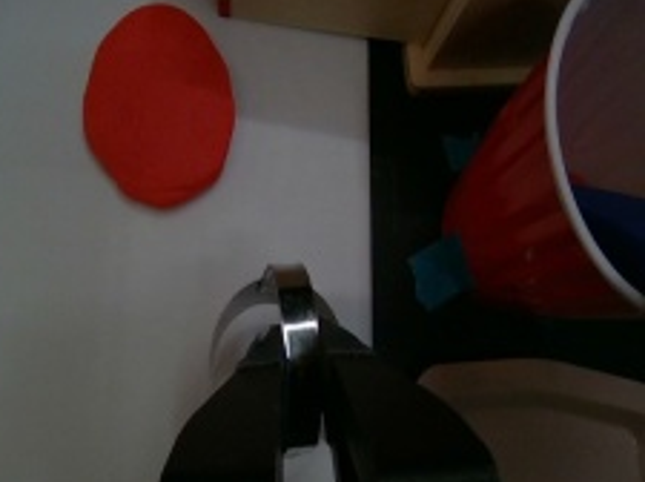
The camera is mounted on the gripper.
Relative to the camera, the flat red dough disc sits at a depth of 228mm.
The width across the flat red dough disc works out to 76mm.
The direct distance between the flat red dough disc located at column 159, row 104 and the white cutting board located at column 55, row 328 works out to 98mm.
